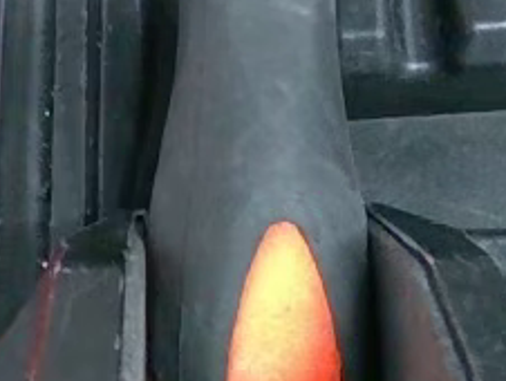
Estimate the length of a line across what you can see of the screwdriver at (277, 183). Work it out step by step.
True size ≈ 1.9 cm
Edge pixels: (155, 183), (357, 184)
Size in pixels = √((357 − 155)² + (184 − 183)²) = 202 px
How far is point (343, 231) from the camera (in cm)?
8.0
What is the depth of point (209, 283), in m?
0.077
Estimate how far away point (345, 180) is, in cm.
8.3
